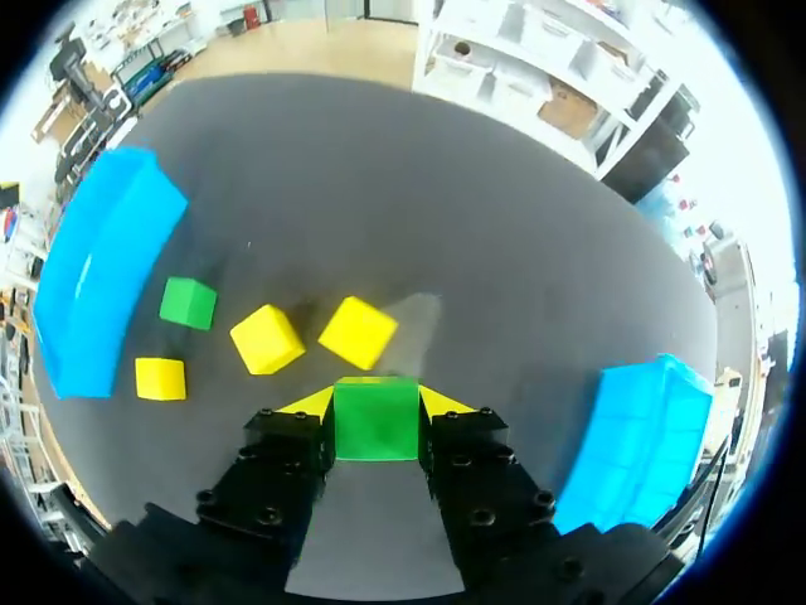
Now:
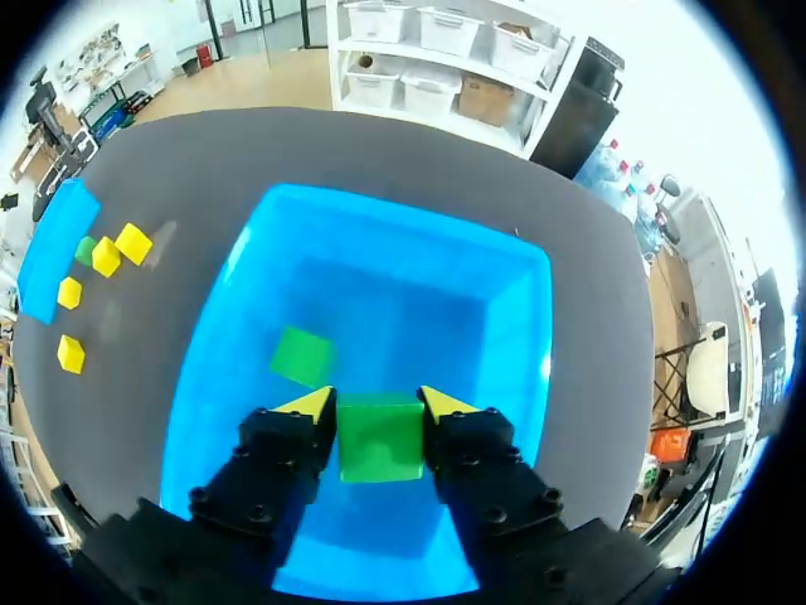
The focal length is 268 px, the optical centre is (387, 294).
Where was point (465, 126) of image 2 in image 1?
[545, 133]
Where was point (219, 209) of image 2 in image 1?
[512, 292]
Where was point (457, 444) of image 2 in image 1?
on the gripper
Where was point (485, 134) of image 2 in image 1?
[566, 146]
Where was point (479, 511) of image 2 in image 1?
on the gripper
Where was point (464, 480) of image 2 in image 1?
on the gripper
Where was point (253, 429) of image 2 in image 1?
on the gripper
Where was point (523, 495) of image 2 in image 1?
on the gripper
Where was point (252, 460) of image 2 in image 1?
on the gripper
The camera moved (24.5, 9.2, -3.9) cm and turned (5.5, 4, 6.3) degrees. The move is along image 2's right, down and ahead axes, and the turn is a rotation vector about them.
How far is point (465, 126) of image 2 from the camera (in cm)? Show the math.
In image 1: (545, 133)
Lens distortion: too large to triangulate
Estimated depth: about 116.2 cm
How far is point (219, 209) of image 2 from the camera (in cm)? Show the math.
In image 1: (512, 292)
Lens distortion: too large to triangulate
Estimated depth: about 21.9 cm
